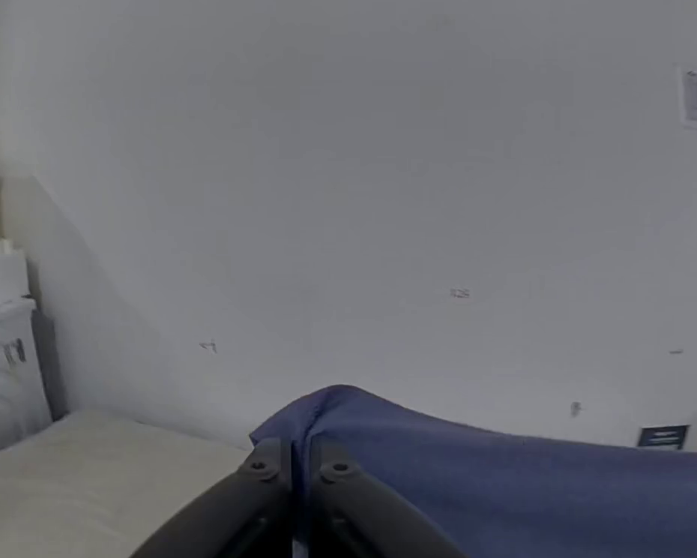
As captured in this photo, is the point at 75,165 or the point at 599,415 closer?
the point at 599,415

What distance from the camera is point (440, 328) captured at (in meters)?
0.960

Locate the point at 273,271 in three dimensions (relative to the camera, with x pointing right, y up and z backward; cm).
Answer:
(-17.7, 1.8, -99.9)

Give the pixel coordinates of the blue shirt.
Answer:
(671, 518)

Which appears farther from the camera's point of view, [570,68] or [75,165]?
[75,165]

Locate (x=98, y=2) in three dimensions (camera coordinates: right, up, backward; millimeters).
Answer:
(-718, 814, -921)

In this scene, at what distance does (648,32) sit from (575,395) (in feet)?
2.890

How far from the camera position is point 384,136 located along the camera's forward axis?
2.929 feet

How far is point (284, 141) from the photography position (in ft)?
3.050

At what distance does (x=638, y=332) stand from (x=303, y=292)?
823mm

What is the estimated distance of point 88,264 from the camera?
1097mm

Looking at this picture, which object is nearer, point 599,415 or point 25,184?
point 599,415

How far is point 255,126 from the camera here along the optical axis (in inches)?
36.70

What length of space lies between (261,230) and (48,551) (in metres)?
0.853

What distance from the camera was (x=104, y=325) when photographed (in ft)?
3.707

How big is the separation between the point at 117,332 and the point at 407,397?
0.840 m

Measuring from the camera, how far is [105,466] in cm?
86.7

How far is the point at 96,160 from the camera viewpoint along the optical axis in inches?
40.28
